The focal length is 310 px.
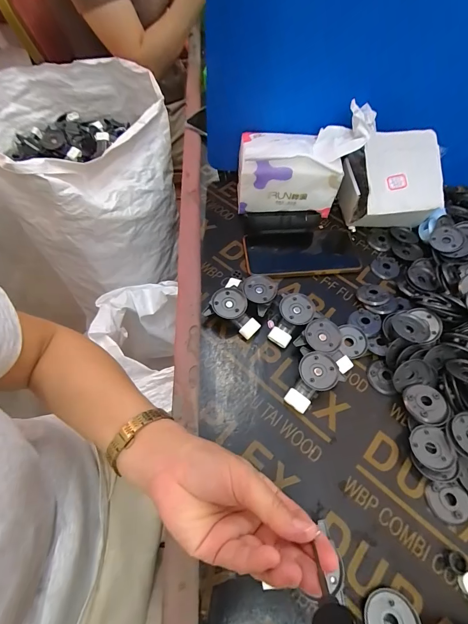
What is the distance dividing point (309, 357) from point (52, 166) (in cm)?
47.9

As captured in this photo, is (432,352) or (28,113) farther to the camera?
(28,113)

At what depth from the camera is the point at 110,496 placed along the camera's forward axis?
437 mm

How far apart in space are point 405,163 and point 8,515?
58.1 centimetres

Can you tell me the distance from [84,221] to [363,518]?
586 millimetres

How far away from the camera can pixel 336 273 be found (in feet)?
1.438

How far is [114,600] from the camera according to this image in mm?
390

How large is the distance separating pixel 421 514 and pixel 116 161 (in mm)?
673

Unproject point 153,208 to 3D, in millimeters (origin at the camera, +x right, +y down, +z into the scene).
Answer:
(-164, -212, 631)

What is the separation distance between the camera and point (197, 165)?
1.829 ft

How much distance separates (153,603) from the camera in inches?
16.04

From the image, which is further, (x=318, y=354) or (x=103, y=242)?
(x=103, y=242)

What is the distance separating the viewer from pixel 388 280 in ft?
1.451

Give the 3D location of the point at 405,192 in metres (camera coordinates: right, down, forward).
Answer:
(0.241, -0.168, 0.433)

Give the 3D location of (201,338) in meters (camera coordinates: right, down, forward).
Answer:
(-0.040, 0.033, 0.381)

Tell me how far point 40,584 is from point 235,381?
0.287 meters

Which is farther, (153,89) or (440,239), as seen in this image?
(153,89)

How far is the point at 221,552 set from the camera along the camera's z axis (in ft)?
0.673

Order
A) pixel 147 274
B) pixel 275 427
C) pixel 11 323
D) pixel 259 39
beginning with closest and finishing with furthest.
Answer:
pixel 11 323, pixel 275 427, pixel 259 39, pixel 147 274

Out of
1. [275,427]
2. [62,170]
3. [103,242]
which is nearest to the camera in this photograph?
[275,427]

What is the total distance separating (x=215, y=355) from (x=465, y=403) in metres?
0.284

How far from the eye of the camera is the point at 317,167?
0.421 meters

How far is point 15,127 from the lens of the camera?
63.9 centimetres
